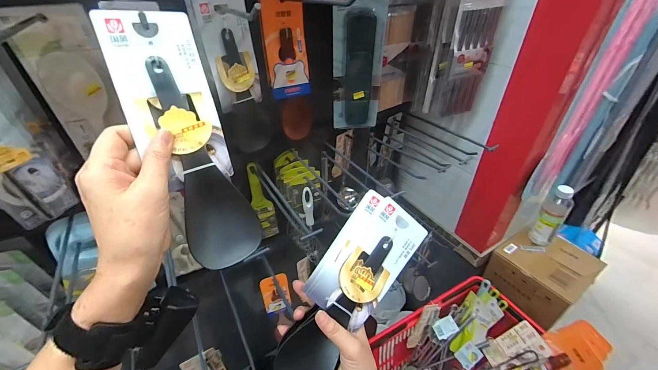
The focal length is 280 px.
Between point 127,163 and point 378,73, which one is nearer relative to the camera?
point 127,163

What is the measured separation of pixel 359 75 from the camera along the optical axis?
22.18 inches

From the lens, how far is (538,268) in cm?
84.2

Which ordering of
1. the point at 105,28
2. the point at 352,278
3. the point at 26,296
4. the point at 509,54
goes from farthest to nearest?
the point at 509,54, the point at 26,296, the point at 352,278, the point at 105,28

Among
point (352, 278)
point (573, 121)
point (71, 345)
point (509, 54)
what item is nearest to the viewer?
point (71, 345)

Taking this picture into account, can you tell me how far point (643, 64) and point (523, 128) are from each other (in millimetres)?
300

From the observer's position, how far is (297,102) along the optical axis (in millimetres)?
559

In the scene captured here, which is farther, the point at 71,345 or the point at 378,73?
the point at 378,73

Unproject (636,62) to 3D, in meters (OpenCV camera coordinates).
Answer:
(0.704, -0.281, 0.654)

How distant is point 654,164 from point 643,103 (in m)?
0.536

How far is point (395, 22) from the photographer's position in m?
0.586

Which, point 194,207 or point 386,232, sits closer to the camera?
point 194,207

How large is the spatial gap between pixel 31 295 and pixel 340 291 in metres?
0.546

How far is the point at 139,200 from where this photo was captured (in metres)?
0.211

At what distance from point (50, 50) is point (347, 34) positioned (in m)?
0.449

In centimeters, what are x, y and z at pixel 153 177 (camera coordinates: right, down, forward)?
(-13.9, -0.6, 22.2)

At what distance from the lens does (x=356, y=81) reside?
22.52 inches

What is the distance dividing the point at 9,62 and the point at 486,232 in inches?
43.00

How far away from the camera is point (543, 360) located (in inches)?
28.37

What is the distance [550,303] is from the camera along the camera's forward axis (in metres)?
0.805

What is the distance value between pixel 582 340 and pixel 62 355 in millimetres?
970

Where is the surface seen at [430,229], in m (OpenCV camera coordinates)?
(0.333, 0.147, 0.936)

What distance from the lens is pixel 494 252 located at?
89.2cm
